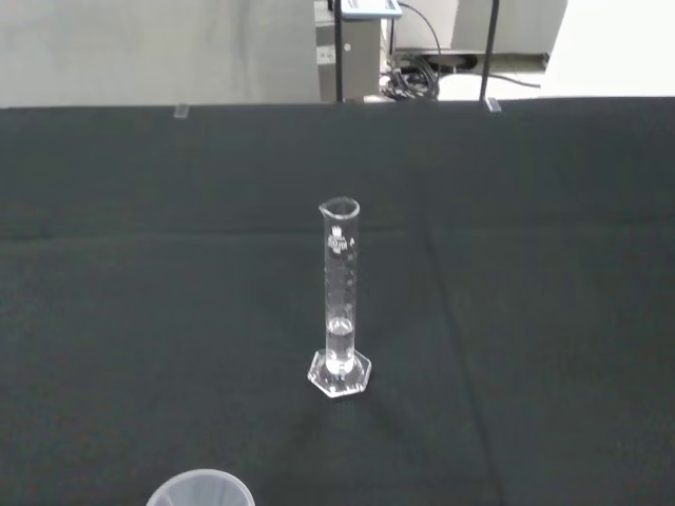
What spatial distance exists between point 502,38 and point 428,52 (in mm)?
303

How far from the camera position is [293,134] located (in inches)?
38.02

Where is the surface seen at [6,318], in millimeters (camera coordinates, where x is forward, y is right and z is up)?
(670, -343, -67)

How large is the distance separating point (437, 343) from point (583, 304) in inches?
6.82

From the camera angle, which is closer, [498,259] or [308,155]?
[498,259]

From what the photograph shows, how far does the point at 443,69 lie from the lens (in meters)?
2.74

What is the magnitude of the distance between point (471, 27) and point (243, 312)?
2307 millimetres

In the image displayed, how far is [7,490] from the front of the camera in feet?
1.71

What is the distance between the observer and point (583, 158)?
922 millimetres

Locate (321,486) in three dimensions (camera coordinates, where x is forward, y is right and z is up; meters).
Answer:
(0.528, -0.016, -0.190)

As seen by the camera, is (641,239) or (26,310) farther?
(641,239)

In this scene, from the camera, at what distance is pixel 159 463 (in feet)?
1.78

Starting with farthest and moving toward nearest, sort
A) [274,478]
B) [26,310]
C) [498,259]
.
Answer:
[498,259] → [26,310] → [274,478]

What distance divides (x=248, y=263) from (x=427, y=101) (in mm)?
474

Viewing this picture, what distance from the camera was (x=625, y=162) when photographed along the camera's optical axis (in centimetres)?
91.3

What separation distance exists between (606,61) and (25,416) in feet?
5.31

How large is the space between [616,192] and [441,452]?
0.48m

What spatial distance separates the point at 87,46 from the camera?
147.7cm

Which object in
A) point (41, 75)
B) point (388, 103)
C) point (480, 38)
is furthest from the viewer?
point (480, 38)

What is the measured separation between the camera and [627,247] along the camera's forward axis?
0.77 meters

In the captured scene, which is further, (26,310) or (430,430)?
(26,310)

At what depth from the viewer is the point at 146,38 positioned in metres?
1.48

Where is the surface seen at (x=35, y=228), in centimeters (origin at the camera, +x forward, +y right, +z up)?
(78.6, -36.9, 3.1)
